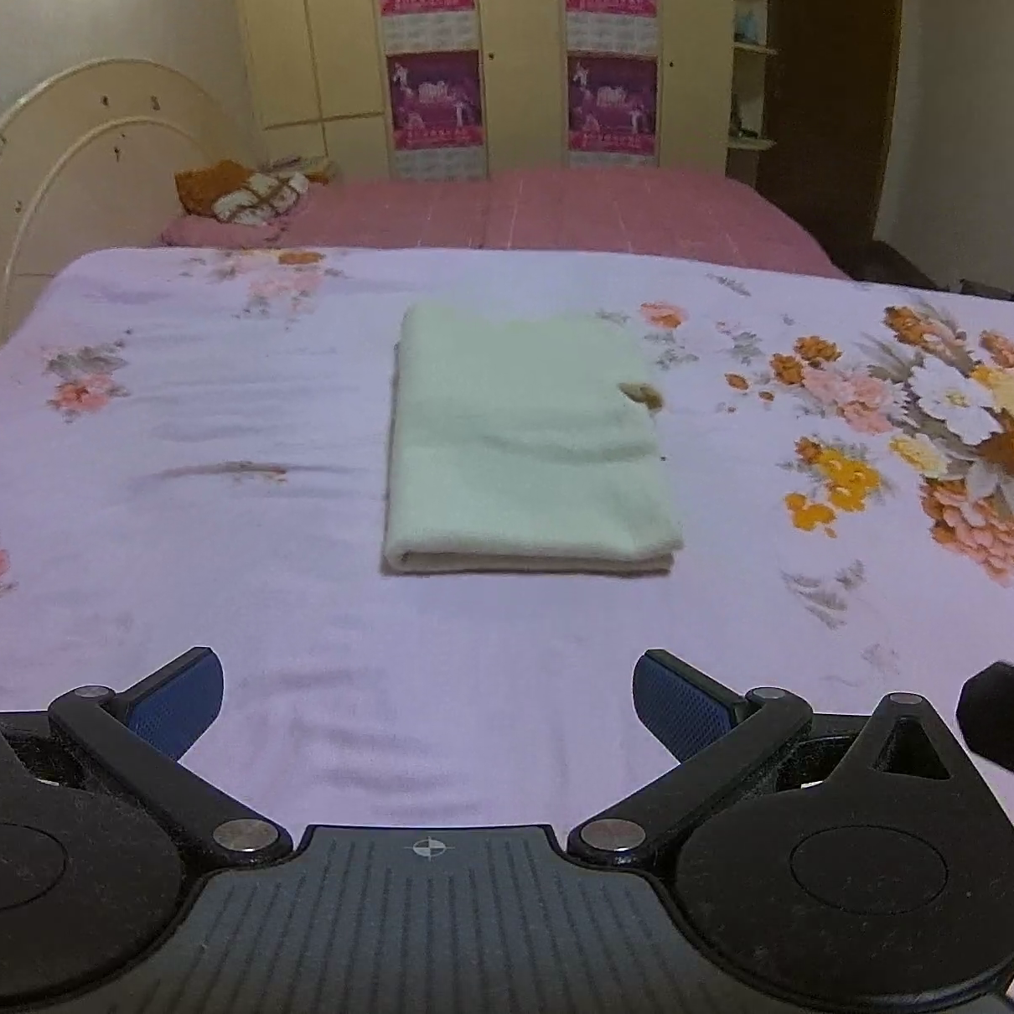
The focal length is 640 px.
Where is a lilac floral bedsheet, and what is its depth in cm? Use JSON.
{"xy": [179, 512], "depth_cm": 43.8}
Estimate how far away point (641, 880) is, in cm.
5.6
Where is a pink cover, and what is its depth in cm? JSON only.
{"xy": [514, 210], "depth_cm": 166.9}
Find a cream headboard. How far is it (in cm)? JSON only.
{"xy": [79, 177], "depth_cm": 122.0}
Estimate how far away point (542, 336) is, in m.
0.542
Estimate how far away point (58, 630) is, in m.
0.363
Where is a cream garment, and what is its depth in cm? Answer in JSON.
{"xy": [527, 441], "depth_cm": 44.8}
